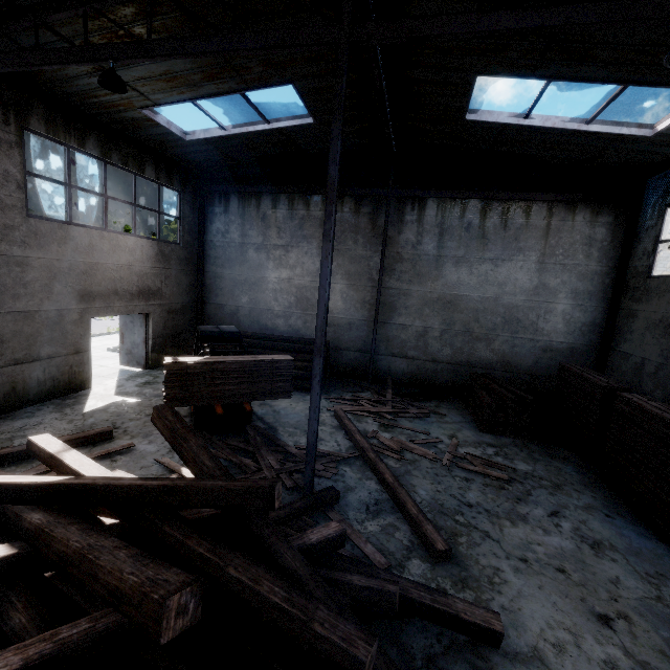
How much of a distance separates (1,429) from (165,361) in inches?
178

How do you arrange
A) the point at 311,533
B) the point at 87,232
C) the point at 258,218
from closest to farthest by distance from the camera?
the point at 311,533, the point at 87,232, the point at 258,218

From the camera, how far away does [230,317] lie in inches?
582

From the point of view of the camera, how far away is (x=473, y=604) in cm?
384

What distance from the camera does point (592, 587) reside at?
184 inches

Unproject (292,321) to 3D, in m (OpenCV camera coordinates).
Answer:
(-1.79, -0.55, 14.13)

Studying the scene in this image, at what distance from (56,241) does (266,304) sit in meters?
7.12

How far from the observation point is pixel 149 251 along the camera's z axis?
11969 mm

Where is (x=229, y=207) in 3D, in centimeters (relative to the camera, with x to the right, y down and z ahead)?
(-444, -536, 1412)

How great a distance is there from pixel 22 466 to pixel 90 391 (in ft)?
14.1

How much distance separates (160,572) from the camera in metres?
2.23

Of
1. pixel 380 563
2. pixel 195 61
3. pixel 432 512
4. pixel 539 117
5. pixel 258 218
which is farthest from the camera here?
pixel 258 218

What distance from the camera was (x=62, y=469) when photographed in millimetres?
4340

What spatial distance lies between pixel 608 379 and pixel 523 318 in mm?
3776

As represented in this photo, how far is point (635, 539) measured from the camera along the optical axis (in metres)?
5.74

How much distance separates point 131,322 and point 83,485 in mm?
10525

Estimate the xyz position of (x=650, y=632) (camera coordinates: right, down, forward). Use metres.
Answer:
(3.87, 3.65, 4.11)

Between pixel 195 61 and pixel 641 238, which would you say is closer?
pixel 195 61

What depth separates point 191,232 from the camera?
45.9 ft

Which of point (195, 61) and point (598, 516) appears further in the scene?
point (195, 61)

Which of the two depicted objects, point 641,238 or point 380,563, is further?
point 641,238

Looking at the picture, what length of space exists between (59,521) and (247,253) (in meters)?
12.3

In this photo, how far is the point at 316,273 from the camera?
13.6 meters
